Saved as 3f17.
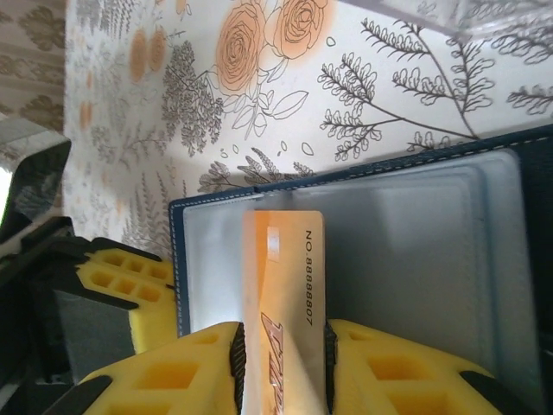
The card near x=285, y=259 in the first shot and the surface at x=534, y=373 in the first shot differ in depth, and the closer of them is the surface at x=534, y=373 in the first shot.
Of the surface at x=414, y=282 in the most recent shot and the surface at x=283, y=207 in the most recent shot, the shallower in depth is the surface at x=414, y=282 in the most recent shot.
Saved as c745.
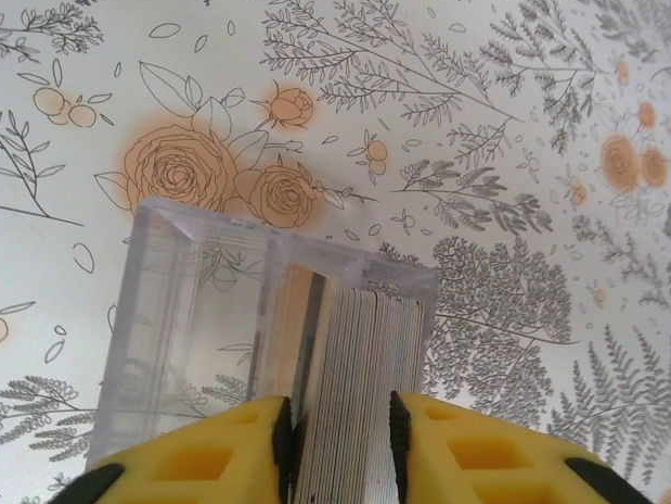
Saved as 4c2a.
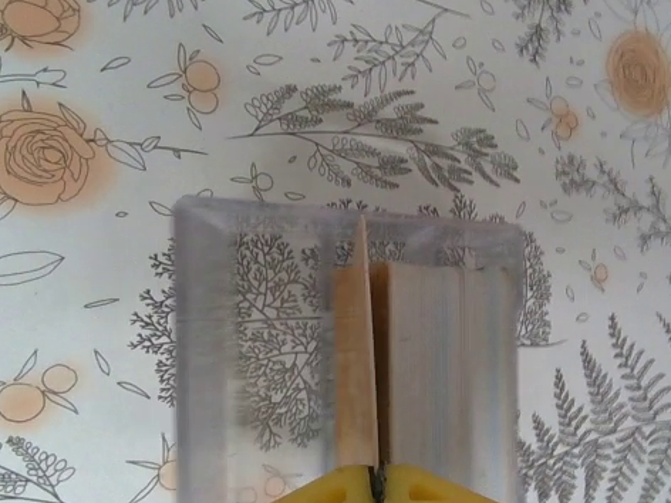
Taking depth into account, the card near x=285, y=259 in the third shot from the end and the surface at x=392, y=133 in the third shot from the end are 48 mm apart.
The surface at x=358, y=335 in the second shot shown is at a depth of 95 mm.
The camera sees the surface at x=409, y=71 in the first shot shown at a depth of 93 mm.
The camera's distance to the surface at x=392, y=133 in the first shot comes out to 97 mm.
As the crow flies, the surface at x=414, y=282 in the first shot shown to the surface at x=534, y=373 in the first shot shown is 29 mm.
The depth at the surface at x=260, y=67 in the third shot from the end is 144 mm.
